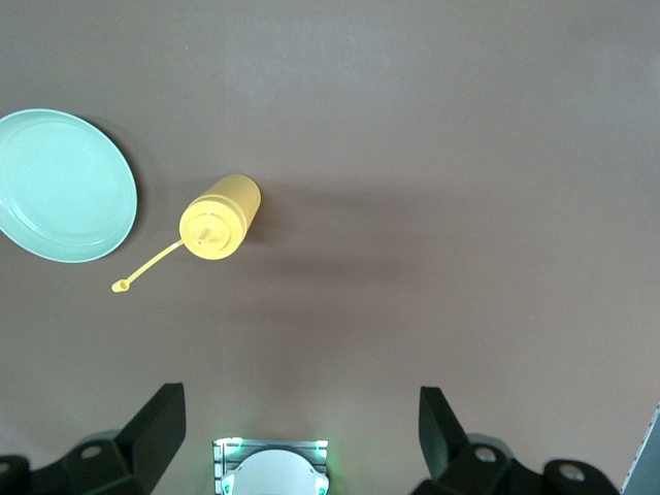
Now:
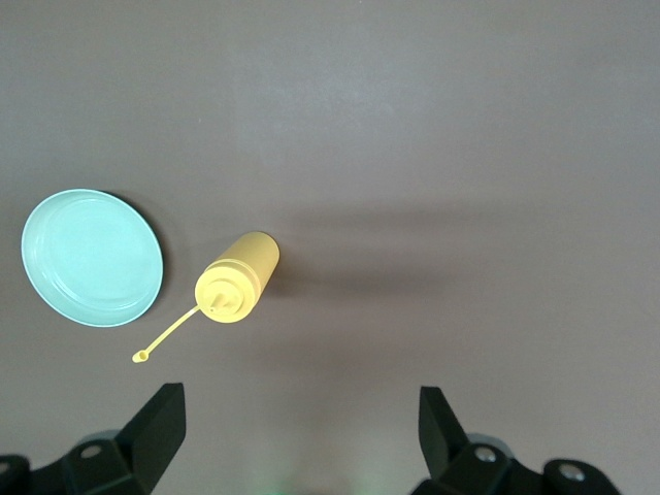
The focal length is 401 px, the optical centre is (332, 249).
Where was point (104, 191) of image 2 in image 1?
[74, 114]
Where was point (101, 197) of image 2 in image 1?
[70, 121]
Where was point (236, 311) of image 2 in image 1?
[222, 248]
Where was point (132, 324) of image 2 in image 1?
[100, 261]
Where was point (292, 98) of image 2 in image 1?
[287, 36]
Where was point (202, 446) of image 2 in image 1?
hidden
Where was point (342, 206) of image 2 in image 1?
[329, 156]
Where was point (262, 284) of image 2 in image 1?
[247, 224]
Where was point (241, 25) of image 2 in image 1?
out of view
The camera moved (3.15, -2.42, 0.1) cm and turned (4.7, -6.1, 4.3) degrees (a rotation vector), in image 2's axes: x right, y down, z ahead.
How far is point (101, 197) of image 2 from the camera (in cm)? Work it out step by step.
In image 1: (70, 121)
Lens distortion: small
Corrected for the turn = (70, 121) rotated by (-4.7, 6.1, -4.3) degrees = (125, 180)
Disparity in x = 125 − 101 = 24 px
Pixels from centre = 125 − 332 = -207 px
Depth = (focal length × move right − pixels from centre × move ahead) / disparity = (401 × 3.15 − (-207) × 0.1) / 24 = (1263.15 − (-20.7)) / 24 = 1283.85 / 24 = 53.5 cm
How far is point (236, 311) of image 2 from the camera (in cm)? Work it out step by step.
In image 1: (222, 248)
Lens distortion: small
Corrected for the turn = (222, 248) rotated by (-4.7, 6.1, -4.3) degrees = (268, 287)
Disparity in x = 268 − 236 = 32 px
Pixels from centre = 268 − 332 = -64 px
Depth = (focal length × move right − pixels from centre × move ahead) / disparity = (401 × 3.15 − (-64) × 0.1) / 32 = (1263.15 − (-6.4)) / 32 = 1269.55 / 32 = 39.7 cm
